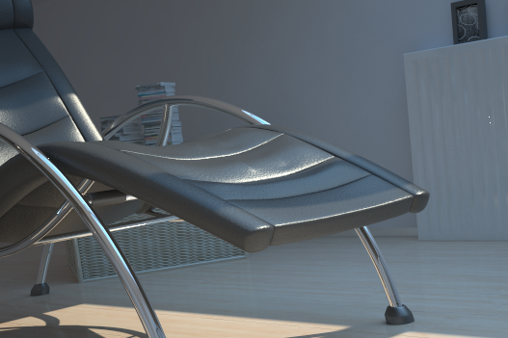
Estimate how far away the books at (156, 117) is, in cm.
382.0
